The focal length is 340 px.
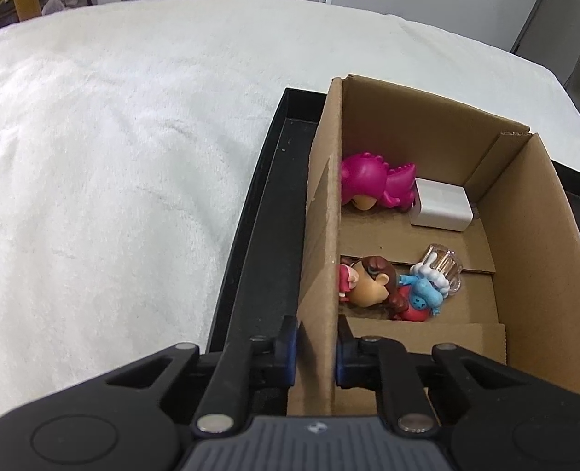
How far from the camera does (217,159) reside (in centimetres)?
27.2

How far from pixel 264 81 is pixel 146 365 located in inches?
12.86

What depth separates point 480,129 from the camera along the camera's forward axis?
0.193 m

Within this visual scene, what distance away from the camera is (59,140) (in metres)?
0.280

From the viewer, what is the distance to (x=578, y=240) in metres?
0.140

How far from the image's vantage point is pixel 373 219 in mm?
238

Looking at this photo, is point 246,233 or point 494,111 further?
point 494,111

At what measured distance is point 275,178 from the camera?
26.6 cm

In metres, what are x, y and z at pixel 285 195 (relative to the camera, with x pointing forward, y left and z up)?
(0.258, 0.003, 0.030)

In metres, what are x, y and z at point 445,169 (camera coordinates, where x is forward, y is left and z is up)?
(0.228, -0.112, 0.048)

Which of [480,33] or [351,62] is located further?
[480,33]

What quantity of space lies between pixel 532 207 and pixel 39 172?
40.3cm

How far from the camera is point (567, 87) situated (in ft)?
1.683

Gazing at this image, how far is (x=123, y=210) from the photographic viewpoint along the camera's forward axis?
0.778 ft

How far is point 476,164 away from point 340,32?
12.59 inches

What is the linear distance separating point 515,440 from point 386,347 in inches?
2.04

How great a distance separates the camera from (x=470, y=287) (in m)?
0.218

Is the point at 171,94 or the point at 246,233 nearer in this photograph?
the point at 246,233

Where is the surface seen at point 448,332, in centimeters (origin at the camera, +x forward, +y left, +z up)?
(18.8, -9.6, -6.0)

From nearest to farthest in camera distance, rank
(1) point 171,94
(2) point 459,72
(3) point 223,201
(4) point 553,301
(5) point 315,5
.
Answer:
(4) point 553,301 → (3) point 223,201 → (1) point 171,94 → (2) point 459,72 → (5) point 315,5

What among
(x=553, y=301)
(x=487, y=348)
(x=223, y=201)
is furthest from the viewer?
(x=223, y=201)

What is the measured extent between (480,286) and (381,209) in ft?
0.304

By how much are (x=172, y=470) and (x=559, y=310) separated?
0.658 feet
